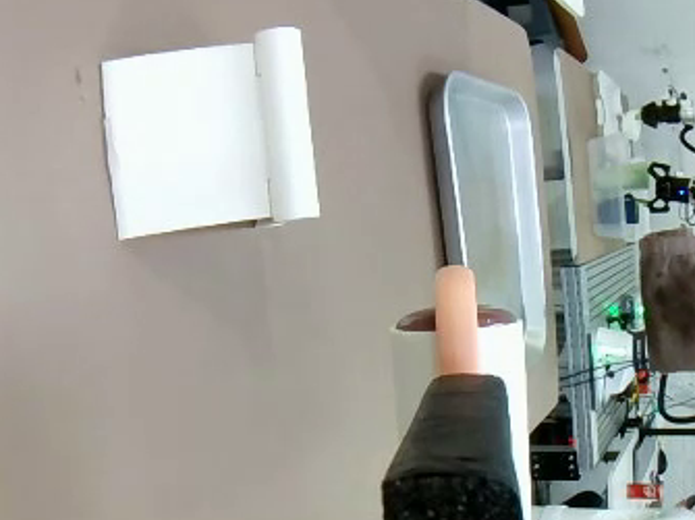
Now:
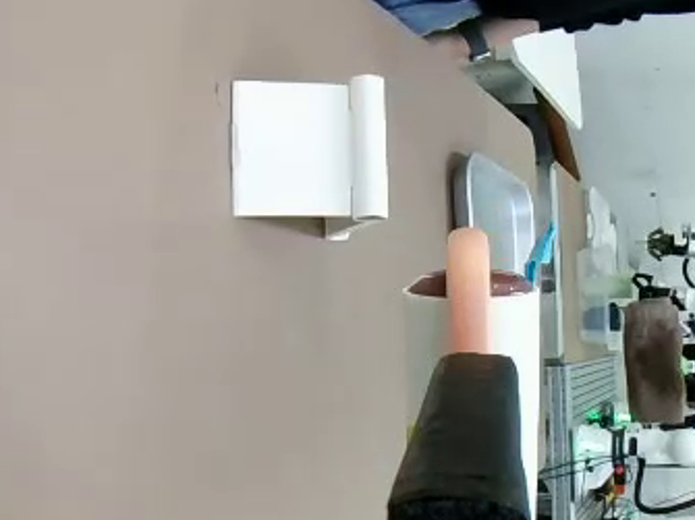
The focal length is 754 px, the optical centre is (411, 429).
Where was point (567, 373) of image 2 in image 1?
[582, 274]
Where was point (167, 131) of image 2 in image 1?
[7, 156]
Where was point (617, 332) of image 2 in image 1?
[634, 225]
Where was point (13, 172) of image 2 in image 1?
out of view
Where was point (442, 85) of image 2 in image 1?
out of view
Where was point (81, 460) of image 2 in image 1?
out of view
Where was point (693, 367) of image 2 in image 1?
out of view
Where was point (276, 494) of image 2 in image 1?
out of view
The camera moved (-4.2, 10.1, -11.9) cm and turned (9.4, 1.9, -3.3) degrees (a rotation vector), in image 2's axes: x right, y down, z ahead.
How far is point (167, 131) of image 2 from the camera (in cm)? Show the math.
Same point in image 1: (7, 156)
Lens distortion: too large to triangulate
Depth: about 44.2 cm
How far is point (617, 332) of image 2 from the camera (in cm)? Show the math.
Same point in image 1: (634, 225)
Lens distortion: too large to triangulate
Depth: about 248.6 cm
